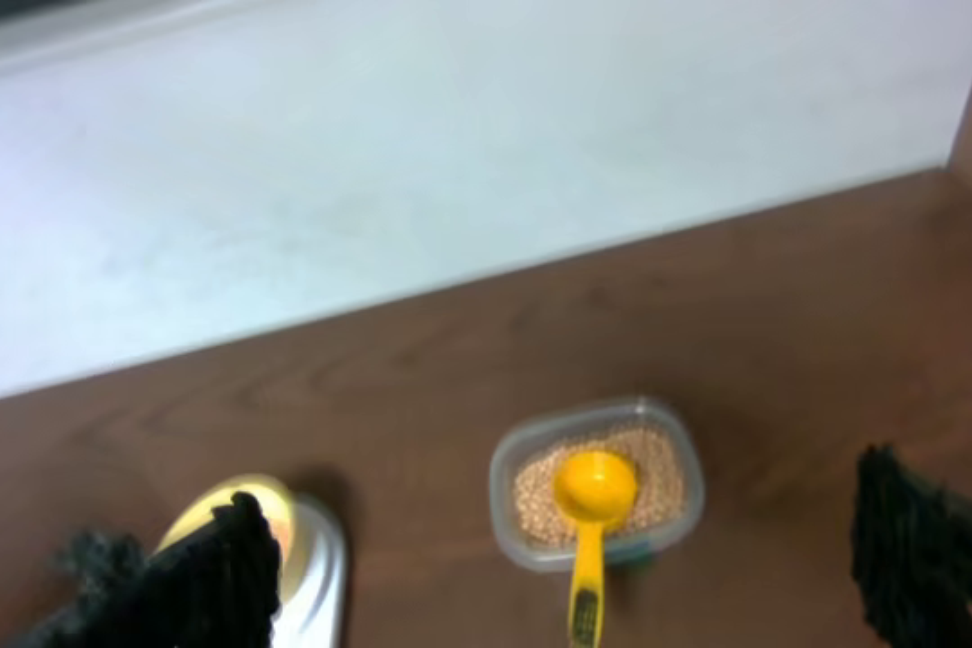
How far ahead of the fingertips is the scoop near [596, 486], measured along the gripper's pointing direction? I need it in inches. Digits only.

11.6

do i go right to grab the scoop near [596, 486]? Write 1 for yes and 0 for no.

1

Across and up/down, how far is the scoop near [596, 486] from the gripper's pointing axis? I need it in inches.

1.6 right; 9.5 down

